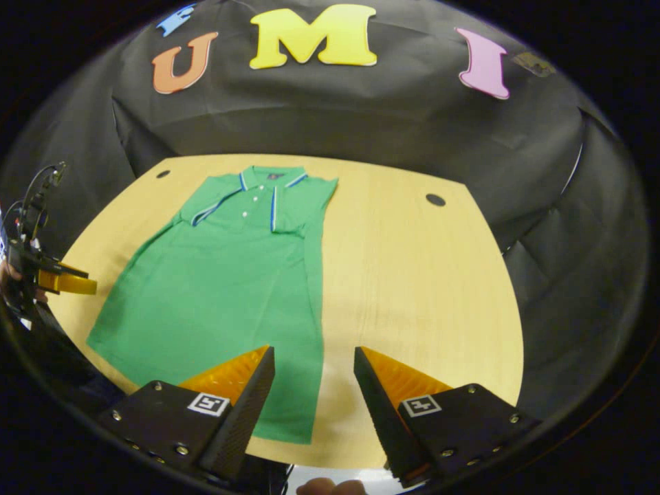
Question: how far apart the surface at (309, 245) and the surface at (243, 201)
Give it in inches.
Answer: Around 8.5 in, point to point.

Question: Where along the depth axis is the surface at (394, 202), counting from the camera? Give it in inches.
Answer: Close to 19.1 in.

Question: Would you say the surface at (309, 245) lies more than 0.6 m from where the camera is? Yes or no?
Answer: no

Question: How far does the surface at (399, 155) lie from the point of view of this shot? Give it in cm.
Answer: Roughly 58.1 cm from the viewpoint.

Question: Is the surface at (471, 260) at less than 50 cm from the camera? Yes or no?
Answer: yes

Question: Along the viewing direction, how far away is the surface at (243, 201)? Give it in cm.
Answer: Approximately 45.6 cm.

